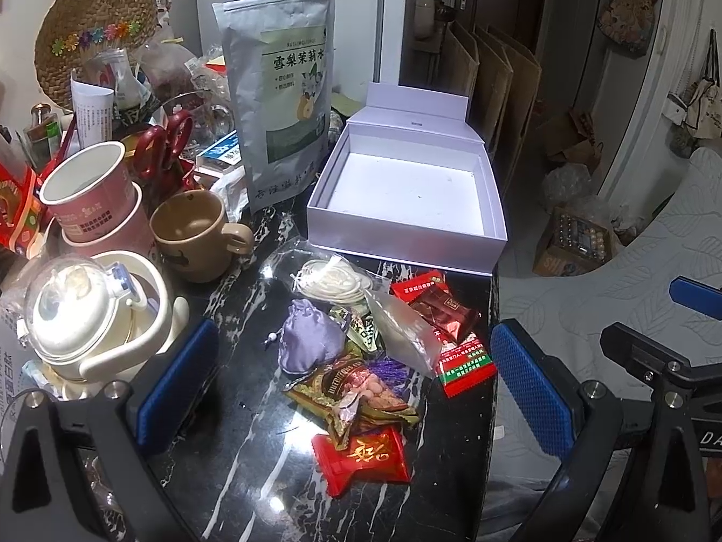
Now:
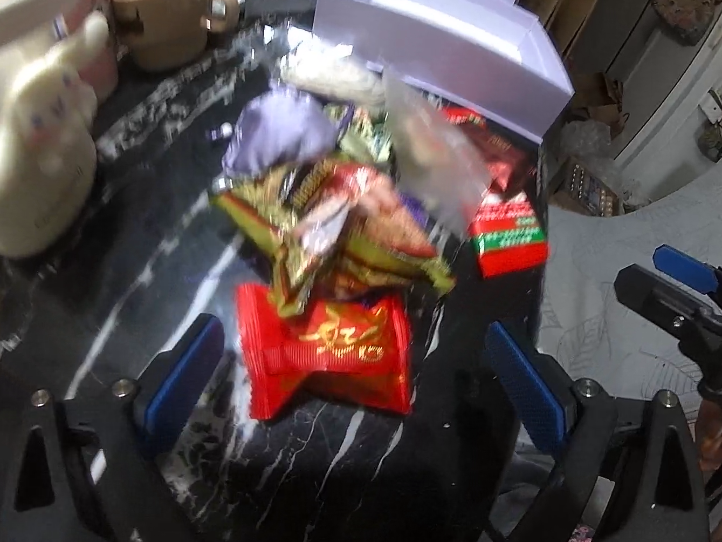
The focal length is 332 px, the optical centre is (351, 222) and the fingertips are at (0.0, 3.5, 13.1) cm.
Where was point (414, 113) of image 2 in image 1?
[388, 317]
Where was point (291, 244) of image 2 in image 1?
[334, 416]
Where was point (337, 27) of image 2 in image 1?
[326, 232]
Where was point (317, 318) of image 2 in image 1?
[353, 446]
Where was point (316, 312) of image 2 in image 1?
[352, 443]
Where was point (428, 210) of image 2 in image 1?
[407, 366]
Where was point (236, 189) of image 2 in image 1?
[297, 388]
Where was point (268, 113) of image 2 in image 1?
[302, 335]
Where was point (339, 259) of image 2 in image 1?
[359, 416]
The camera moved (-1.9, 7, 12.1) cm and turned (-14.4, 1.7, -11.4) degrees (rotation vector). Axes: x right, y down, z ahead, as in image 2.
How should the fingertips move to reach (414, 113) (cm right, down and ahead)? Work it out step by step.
Same point in image 1: (388, 317)
Lens distortion: too large to triangulate
Depth by eye ≈ 15.6 cm
Right of the camera ≈ 3.1 cm
Down from the camera ≈ -5.4 cm
Offset = (right, down, depth) − fingertips = (3.1, -5.4, 15.6) − (0.0, 3.5, 13.1) = (3.1, -8.9, 2.5) cm
Between the fingers? no
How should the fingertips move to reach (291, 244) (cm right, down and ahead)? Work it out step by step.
Same point in image 1: (334, 416)
Lens distortion: too large to triangulate
Depth by eye ≈ 11.2 cm
Right of the camera = (x − centre x) × depth / focal length = (291 − 351) × 11.2 / 332 = -2.0 cm
Down from the camera = (y − centre y) × depth / focal length = (244 − 222) × 11.2 / 332 = 0.7 cm
Offset = (right, down, depth) − fingertips = (-2.0, 0.7, 11.2) − (0.0, 3.5, 13.1) = (-2.0, -2.8, -1.9) cm
Between the fingers? no
